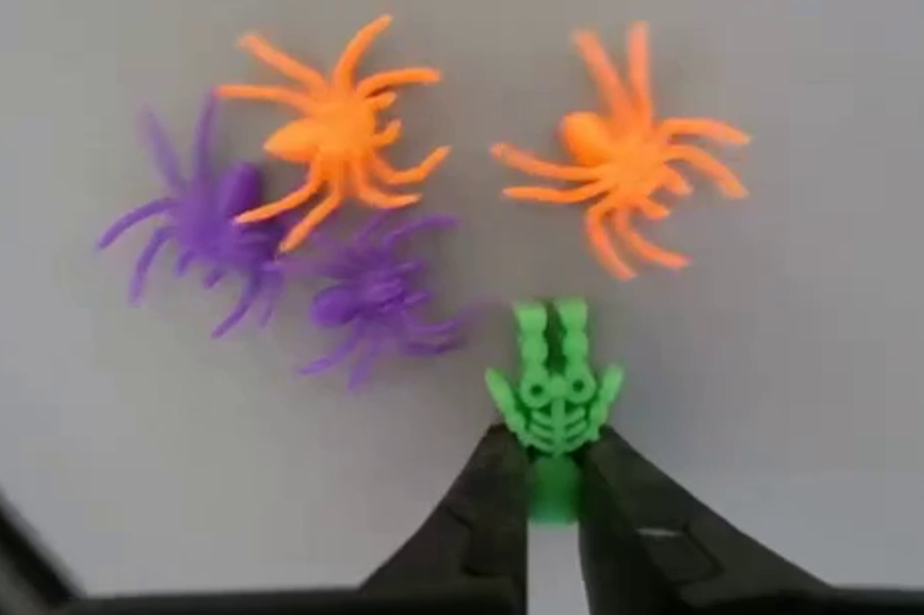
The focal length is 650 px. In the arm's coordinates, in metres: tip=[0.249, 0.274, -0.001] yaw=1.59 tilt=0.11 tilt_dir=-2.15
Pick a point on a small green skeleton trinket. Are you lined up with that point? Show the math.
Small green skeleton trinket: pixel (556, 395)
Where the gripper would land: (563, 437)
Gap right in the image ~ -0.002 m
Gap up in the image ~ 0.014 m
Image right, in the arm's axes = (cos(yaw), sin(yaw)) = (cos(1.59), sin(1.59)) = (-0.019, 1.000)
Image up, in the arm's axes = (-sin(yaw), cos(yaw)) = (-1.000, -0.019)
Move = gap right * image right + gap up * image up = -0.002 * (-0.019, 1.000) + 0.014 * (-1.000, -0.019) = (-0.014, -0.002) m
Target = tip + move = (0.249, 0.274) + (-0.014, -0.002) = (0.235, 0.272) m
Distance to move = sqrt((-0.014)**2 + (-0.002)**2) = 0.014 m
Lined up (within 0.02 m)? 0.014 < 0.02, so yes
